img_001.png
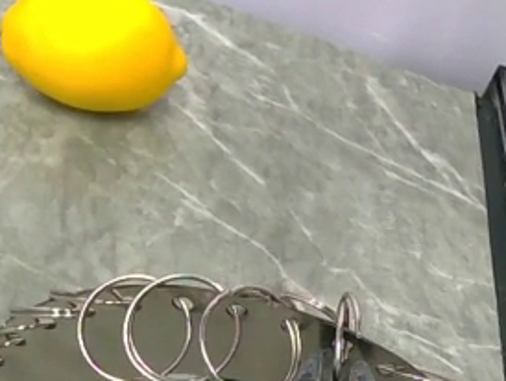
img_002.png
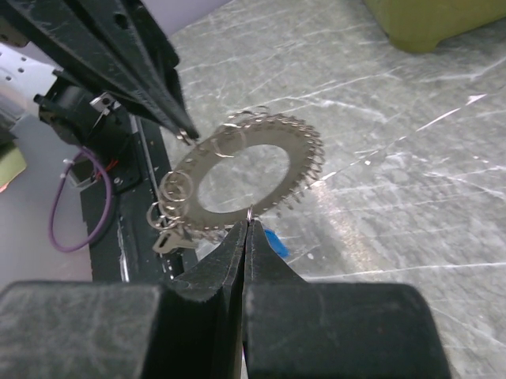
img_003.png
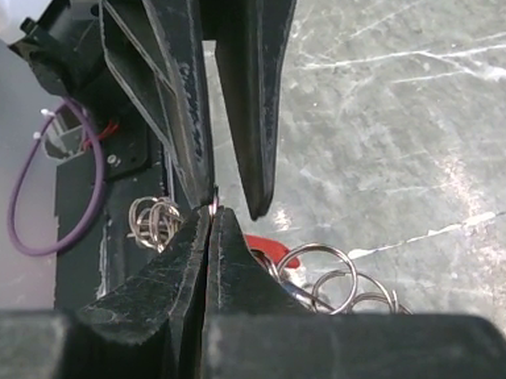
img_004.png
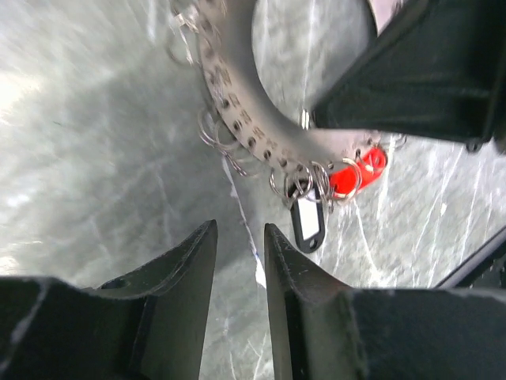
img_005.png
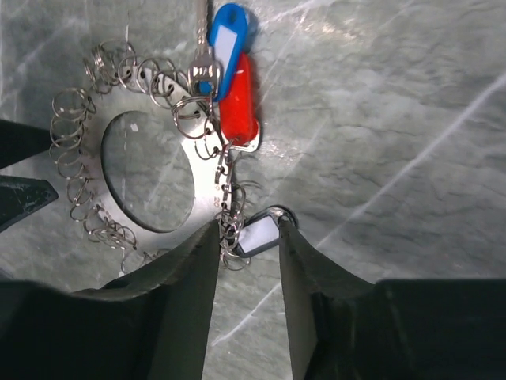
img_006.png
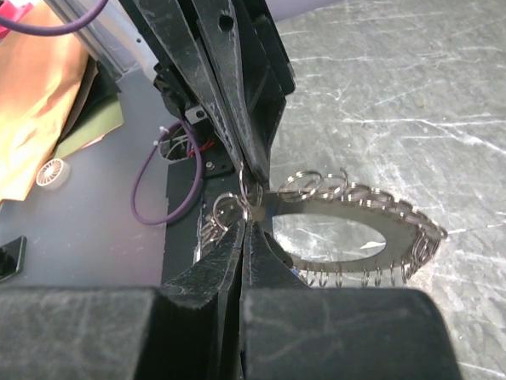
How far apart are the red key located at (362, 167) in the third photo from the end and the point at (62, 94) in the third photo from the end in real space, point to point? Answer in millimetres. roughly 169 mm
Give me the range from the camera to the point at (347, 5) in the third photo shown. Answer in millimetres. roughly 507 mm
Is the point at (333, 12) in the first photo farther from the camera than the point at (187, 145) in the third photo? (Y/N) Y
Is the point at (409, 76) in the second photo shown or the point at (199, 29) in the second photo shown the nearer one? the point at (409, 76) in the second photo shown
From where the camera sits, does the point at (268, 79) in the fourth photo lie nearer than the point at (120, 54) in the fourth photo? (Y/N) N
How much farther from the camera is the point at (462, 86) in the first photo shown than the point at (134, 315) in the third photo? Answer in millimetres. 543 mm
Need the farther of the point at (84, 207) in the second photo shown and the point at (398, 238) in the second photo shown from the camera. the point at (84, 207) in the second photo shown
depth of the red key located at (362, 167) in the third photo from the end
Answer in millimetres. roughly 201 mm
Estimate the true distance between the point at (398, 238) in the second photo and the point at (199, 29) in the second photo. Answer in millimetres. roughly 587 mm
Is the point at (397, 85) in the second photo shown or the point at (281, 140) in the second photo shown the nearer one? the point at (281, 140) in the second photo shown
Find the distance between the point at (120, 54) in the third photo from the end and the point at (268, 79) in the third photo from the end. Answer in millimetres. roughly 71 mm
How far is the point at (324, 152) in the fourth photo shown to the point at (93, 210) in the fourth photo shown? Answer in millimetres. roughly 128 mm
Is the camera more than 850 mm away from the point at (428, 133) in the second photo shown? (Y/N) N
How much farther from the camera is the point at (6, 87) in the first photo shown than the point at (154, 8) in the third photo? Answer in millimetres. 285 mm
